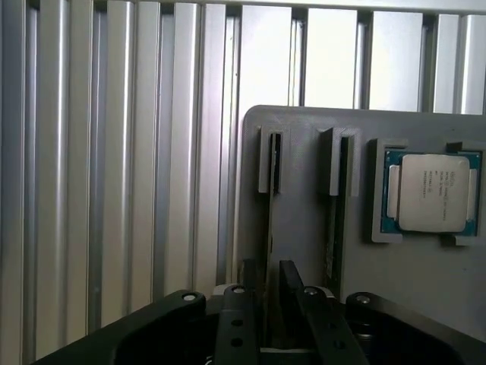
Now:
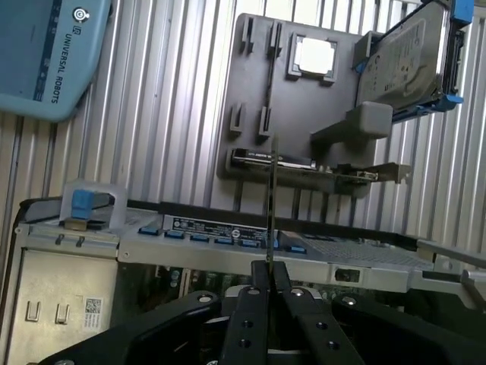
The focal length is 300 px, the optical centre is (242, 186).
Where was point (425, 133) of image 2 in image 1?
out of view
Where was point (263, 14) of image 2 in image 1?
[299, 100]
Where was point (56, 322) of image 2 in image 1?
out of view
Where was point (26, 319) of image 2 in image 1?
out of view
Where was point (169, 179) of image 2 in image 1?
out of view
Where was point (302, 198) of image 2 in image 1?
out of view
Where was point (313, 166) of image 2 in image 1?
out of view
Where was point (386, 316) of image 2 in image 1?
on the gripper
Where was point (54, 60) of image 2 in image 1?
out of view
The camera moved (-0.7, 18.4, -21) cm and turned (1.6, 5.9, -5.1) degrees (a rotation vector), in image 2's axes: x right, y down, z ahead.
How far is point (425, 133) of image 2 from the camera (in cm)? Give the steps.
Same point in image 1: out of view, so can't triangulate
Depth: about 42.3 cm
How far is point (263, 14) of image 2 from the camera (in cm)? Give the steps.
Same point in image 1: (299, 100)
Lens distortion: small
Without the rotation = (299, 100) rotated by (-1.6, -5.9, 5.1) degrees = (274, 114)
Disparity in y = 114 - 14 = 100 px
Pixels from centre = 114 - 186 = -72 px
Depth = (focal length * move down - pixels from centre * move ahead) / disparity = (300 * 18.4 - (-72) * (-21)) / 100 = (5520 - 1512) / 100 = 4008 / 100 = 40.1 cm
